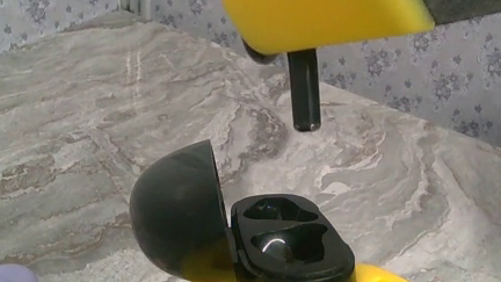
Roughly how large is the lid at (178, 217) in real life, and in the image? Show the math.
Actual size ~ 2.2 cm
Opposite edges: (166, 156), (191, 280)
Size in the image = sqrt((191 - 166)**2 + (280 - 156)**2) = 126 px
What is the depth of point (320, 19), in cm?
8.0
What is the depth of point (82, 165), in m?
0.478
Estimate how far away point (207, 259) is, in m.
0.072
